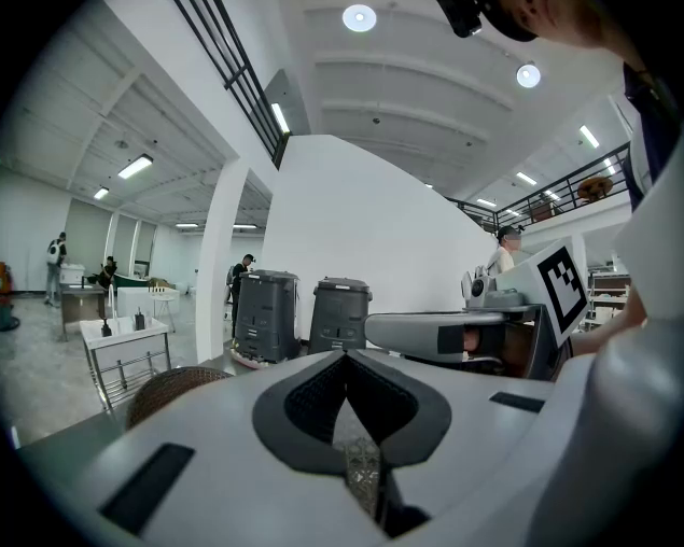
Operator: camera to point (447, 204) distance pls
Robot: ~2.31 metres
Operator: Which one is closer to the lens, point (422, 141) or point (295, 271), in this image?
Robot: point (295, 271)
Operator: Let me know how far beyond point (394, 307) point (459, 157) sits along the viewing direction.
Robot: ~2.10 metres
Operator: How far does point (426, 232) lie from the point of view of this shot?
Robot: ~2.30 metres
Operator: Can you tell how far point (331, 228) is from the camera?
Robot: ~2.32 metres
